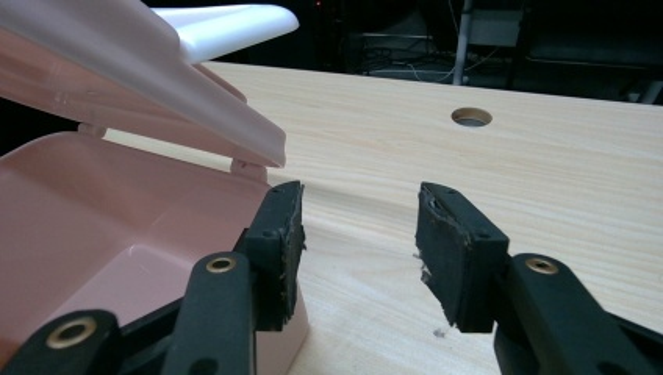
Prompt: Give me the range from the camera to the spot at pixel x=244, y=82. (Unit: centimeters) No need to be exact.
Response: 59 centimeters

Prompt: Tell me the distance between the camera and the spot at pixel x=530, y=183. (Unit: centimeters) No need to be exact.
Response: 33 centimeters

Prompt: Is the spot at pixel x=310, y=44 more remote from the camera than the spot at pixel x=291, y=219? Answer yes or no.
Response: yes

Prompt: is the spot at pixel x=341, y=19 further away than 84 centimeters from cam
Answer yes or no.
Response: yes

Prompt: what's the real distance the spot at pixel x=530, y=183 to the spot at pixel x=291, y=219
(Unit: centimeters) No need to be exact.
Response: 33 centimeters

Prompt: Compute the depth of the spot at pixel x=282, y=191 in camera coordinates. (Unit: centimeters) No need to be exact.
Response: 10 centimeters

